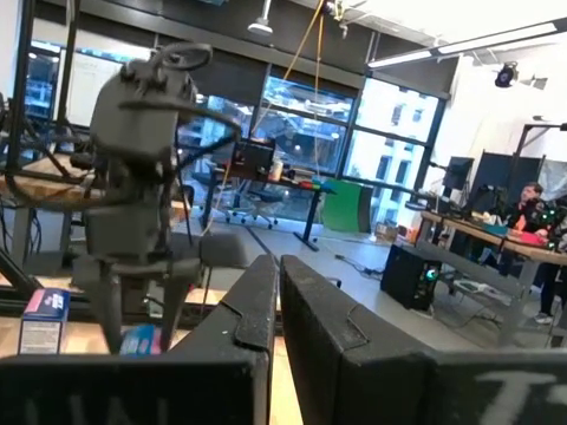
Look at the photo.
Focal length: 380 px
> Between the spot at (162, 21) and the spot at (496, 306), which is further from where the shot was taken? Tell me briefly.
My answer is the spot at (162, 21).
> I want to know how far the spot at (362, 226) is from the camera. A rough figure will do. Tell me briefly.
It's roughly 488cm from the lens.
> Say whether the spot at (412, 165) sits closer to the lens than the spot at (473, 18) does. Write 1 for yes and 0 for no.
0
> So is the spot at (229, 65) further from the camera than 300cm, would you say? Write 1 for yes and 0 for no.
1
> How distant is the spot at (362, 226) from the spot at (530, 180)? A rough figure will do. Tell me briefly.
It's about 185cm.
